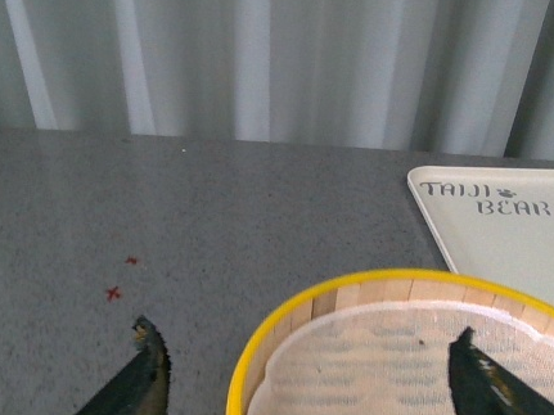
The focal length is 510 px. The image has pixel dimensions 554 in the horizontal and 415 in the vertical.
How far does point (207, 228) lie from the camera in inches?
19.57

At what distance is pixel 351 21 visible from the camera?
613mm

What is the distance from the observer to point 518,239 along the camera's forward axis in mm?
495

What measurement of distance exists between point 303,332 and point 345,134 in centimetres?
39.6

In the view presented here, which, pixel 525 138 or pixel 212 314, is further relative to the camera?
pixel 525 138

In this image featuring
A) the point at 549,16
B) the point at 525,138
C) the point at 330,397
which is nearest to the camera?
the point at 330,397

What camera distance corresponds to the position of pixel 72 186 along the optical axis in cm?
57.4

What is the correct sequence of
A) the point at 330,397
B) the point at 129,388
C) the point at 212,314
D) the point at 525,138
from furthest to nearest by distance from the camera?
1. the point at 525,138
2. the point at 212,314
3. the point at 330,397
4. the point at 129,388

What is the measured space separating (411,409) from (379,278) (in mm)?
86

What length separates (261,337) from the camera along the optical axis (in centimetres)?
28.4

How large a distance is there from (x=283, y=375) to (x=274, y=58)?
1.443ft

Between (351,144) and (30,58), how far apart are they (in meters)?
0.415

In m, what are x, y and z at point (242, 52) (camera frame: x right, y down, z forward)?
(-0.042, -0.185, 0.630)

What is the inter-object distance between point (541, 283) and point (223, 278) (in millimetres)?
269

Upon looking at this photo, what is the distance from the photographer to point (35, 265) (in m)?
0.436

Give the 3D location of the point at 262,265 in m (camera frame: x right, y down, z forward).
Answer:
(-0.012, 0.050, 0.441)

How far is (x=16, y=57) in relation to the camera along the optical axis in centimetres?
65.6

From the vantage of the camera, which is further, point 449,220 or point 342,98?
point 342,98

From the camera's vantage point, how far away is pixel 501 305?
317 mm

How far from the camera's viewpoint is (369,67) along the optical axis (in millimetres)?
633

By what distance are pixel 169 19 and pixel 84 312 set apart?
1.269 feet

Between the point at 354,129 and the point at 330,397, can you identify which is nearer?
the point at 330,397

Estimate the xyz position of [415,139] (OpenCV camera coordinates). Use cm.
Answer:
(17.9, -8.7, 67.9)
